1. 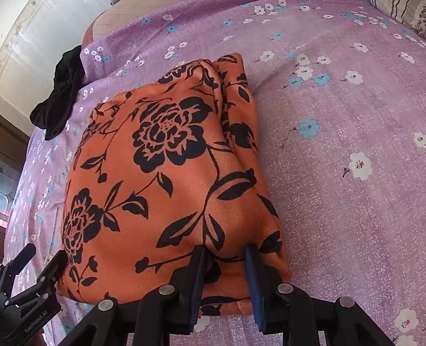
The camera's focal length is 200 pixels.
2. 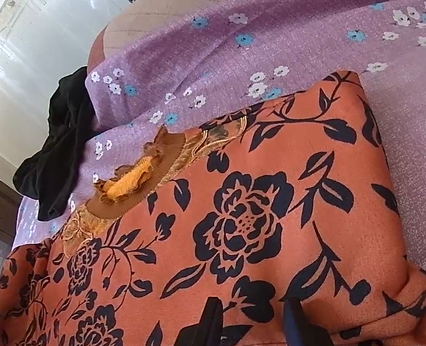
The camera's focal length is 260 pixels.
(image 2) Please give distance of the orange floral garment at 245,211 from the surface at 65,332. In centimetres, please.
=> about 21.2 centimeters
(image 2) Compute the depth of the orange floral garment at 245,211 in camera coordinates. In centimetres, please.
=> about 16.0 centimeters
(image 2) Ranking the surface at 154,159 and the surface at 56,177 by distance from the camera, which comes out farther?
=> the surface at 56,177
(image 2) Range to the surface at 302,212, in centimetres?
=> about 13.1 centimeters
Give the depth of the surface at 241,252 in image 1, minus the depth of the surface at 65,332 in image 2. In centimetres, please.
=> -8.4 centimeters
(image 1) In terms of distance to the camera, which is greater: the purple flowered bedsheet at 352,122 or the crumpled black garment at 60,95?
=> the crumpled black garment
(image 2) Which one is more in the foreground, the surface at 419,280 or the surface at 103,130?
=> the surface at 419,280
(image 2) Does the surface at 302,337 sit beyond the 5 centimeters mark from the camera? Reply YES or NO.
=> YES
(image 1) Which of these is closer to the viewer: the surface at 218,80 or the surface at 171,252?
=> the surface at 171,252
